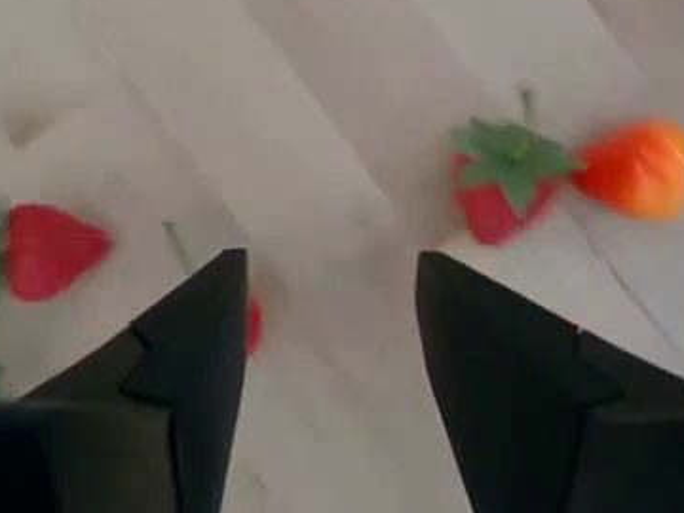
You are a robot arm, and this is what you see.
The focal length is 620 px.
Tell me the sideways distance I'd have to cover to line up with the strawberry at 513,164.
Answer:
Around 6.1 cm to the right.
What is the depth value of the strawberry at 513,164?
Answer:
It's 18.8 cm away.
